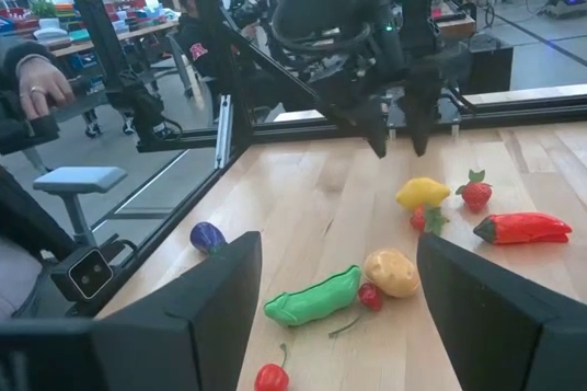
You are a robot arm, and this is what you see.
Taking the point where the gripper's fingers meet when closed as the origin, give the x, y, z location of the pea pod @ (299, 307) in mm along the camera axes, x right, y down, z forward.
(-19, 81, 204)

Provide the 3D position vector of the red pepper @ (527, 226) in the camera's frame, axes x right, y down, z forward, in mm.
(219, 31, 352)

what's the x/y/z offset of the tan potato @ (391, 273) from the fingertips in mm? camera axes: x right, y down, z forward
(64, 52, 208)

